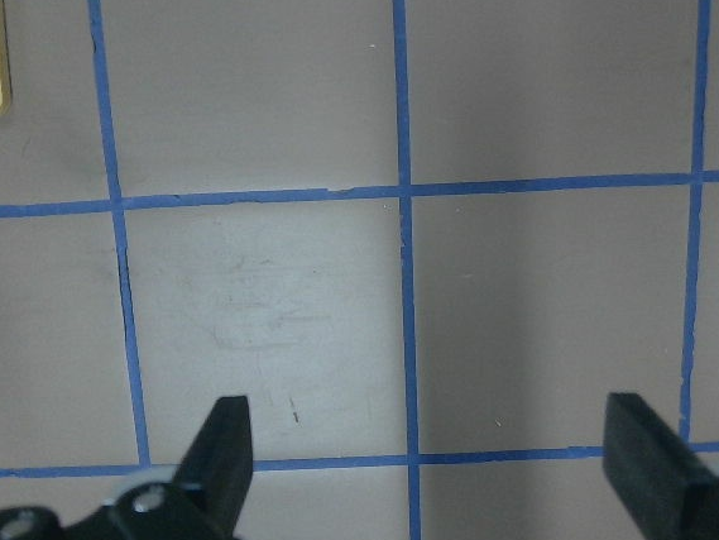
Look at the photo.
Point (693,402): more than 270 millimeters from the lens or not? Yes or no?
yes

If I'm looking through this camera, how far away is point (77,294)?
524 millimeters

From where this photo was taken, how far away is point (216,86)?
488 millimeters

Compute the norm of the vector from point (335,277) to point (77,294).
225 millimeters

Please tell me the depth of point (335,277) as seen from the camera.
511 millimeters

what is distance between point (216,86) and point (332,139)
104 millimeters

